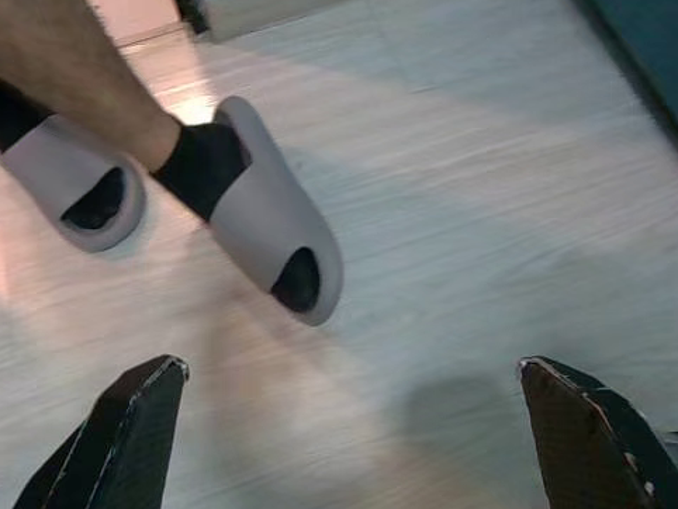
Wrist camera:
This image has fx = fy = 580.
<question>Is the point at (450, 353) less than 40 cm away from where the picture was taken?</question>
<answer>No</answer>
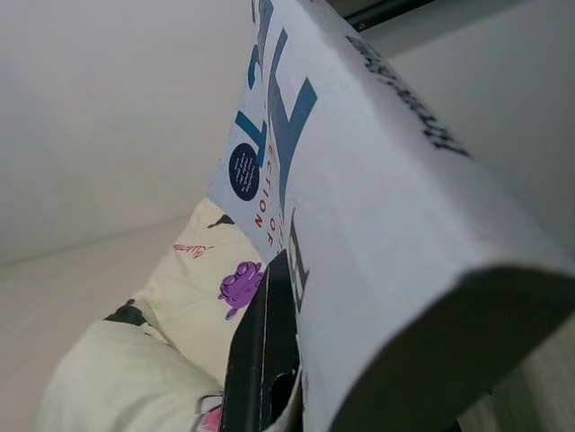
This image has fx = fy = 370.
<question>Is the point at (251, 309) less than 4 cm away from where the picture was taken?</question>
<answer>No</answer>
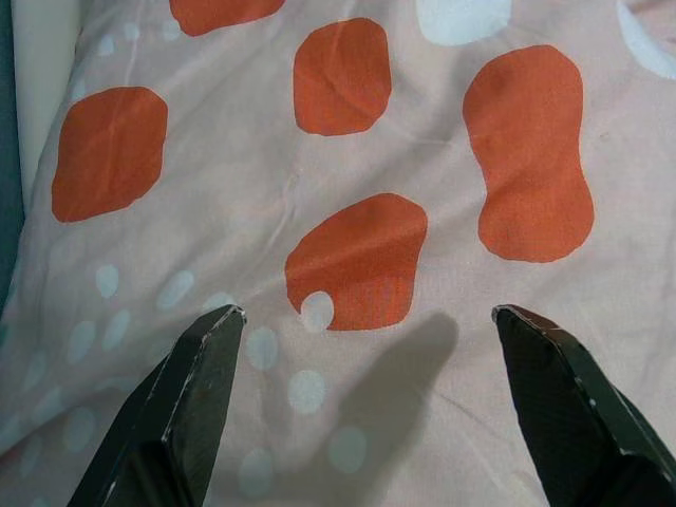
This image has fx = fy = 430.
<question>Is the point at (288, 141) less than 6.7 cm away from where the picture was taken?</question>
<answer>No</answer>
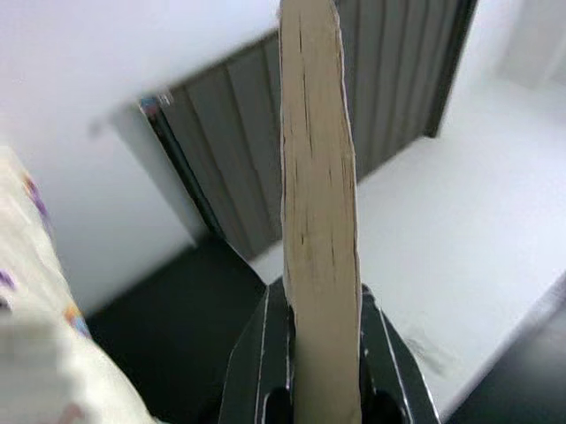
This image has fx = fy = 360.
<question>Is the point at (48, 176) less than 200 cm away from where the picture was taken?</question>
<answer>Yes</answer>
